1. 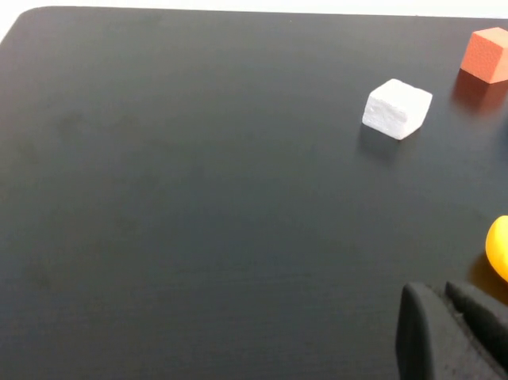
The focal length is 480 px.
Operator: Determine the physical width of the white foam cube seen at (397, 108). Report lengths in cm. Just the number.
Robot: 4.8
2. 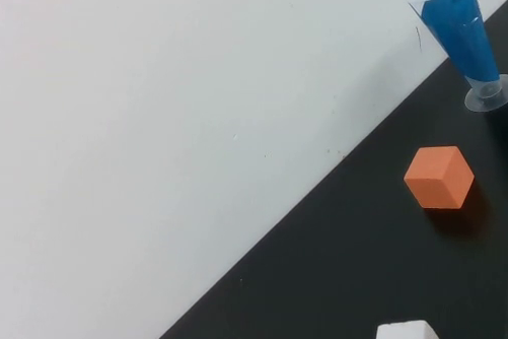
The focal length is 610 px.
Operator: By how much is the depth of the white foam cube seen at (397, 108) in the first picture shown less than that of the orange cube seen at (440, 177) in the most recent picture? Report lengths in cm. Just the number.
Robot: 13.7
